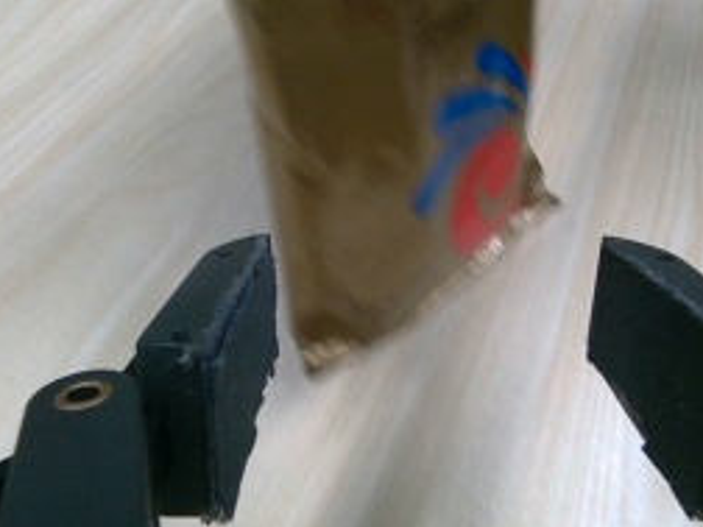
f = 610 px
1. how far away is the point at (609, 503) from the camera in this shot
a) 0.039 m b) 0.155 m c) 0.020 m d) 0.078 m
b)
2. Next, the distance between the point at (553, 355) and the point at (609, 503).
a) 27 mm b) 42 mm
b)
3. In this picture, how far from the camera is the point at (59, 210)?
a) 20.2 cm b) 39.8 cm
a)
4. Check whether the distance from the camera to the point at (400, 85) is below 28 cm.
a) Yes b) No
a)
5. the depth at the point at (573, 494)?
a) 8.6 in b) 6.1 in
b)
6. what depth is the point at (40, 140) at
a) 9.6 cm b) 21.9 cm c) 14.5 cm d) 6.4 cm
b)
